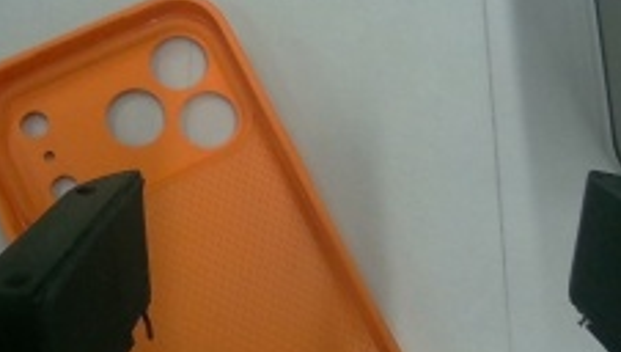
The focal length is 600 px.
the point at (174, 122) z distance from camera (m) = 0.172
case in view = yes
the point at (383, 323) camera distance (m) = 0.157
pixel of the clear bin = not visible
